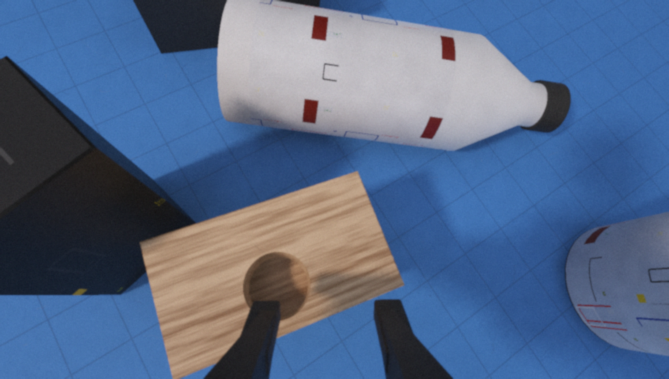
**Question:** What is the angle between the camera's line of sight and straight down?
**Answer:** About 18 deg.

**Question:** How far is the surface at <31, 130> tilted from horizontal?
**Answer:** About 0 deg.

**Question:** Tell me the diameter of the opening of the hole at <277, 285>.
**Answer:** About 26 mm.

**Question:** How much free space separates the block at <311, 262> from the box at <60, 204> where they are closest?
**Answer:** About 10 mm.

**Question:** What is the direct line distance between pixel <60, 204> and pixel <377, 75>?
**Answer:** About 136 mm.

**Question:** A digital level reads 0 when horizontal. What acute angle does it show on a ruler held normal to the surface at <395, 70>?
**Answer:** About 67 deg.

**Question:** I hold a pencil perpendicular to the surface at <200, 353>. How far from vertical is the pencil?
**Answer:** About 0 deg.

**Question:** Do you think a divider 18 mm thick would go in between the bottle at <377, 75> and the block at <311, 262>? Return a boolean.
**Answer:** True

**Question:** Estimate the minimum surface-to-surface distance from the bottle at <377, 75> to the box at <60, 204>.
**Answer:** About 49 mm.

